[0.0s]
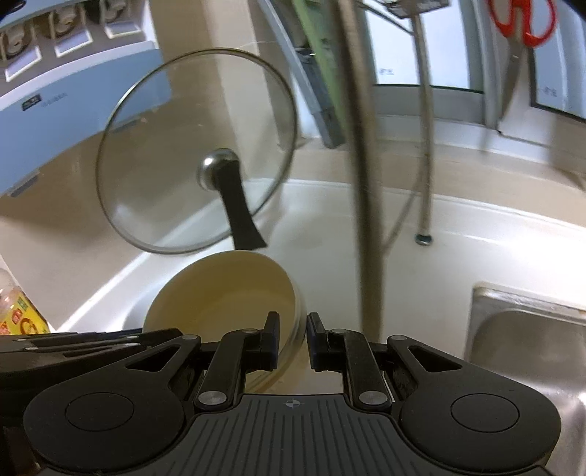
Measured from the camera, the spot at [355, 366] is 71 millimetres away.
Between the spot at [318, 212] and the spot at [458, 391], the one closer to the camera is the spot at [458, 391].
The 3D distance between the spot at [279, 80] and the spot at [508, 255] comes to 432 millimetres.
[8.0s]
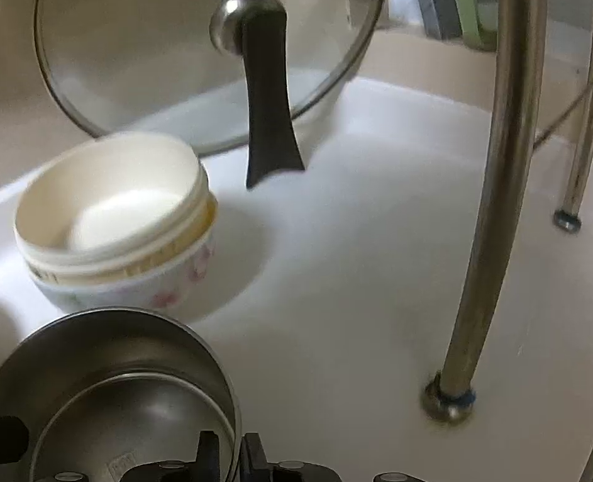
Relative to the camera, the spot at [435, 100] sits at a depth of 463 millimetres.
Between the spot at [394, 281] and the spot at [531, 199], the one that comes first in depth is the spot at [394, 281].
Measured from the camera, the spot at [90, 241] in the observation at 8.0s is 308 millimetres away.
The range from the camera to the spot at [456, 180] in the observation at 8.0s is 435 millimetres.
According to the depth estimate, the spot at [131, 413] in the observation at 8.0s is 175 millimetres from the camera.
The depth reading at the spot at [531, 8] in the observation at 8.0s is 121 millimetres.
